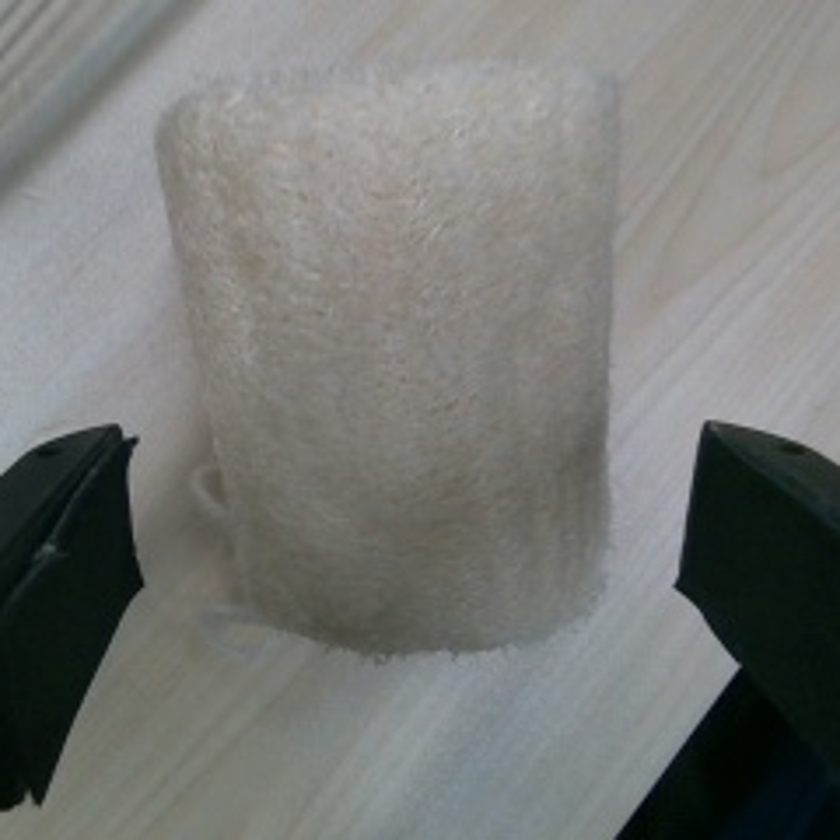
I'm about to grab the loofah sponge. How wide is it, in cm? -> 5.6 centimetres
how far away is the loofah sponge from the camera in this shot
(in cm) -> 9.1 centimetres
